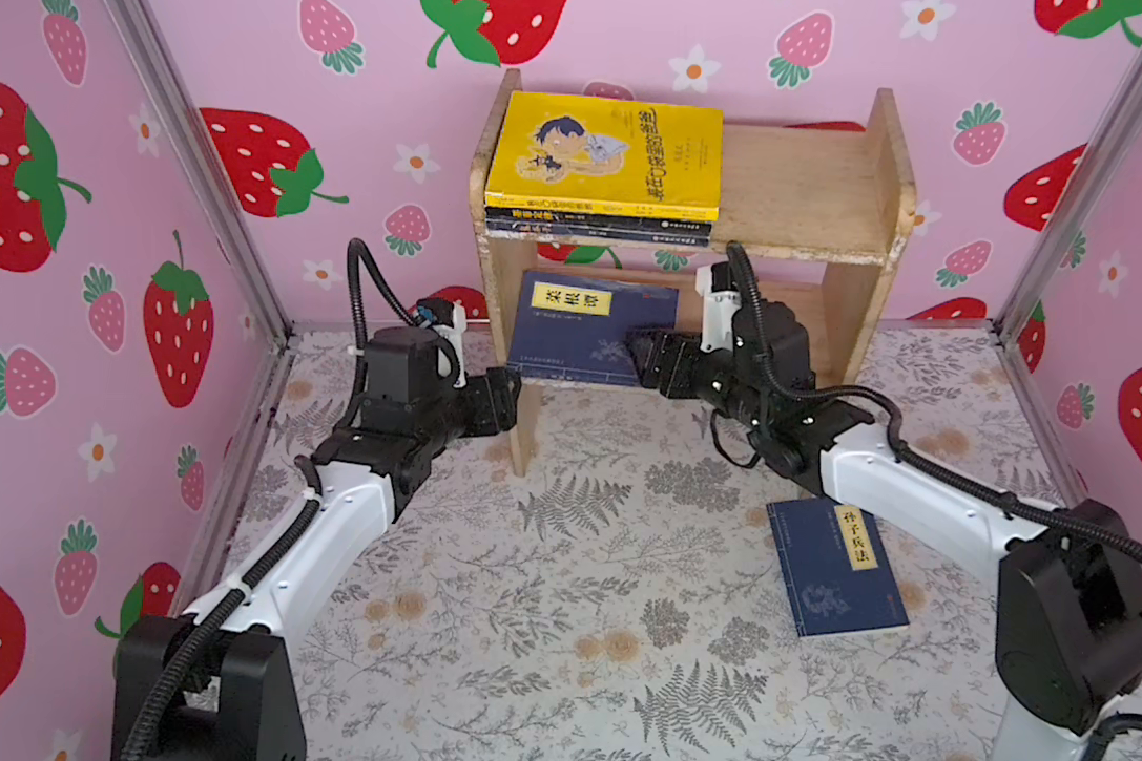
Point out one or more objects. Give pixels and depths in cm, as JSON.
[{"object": "yellow cartoon cover book", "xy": [583, 154], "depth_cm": 72.2}, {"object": "black book yellow title", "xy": [607, 228], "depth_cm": 70.8}, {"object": "wooden two-tier shelf", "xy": [830, 195], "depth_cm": 75.2}]
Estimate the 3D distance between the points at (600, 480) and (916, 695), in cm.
46.3
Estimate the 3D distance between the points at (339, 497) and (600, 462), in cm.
53.8
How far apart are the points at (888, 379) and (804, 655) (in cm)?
47.8
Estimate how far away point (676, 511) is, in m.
1.03
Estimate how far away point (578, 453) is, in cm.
108.7
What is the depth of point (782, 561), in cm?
97.5
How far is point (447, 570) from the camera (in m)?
0.97
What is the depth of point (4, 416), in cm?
71.0
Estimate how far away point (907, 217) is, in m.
0.68
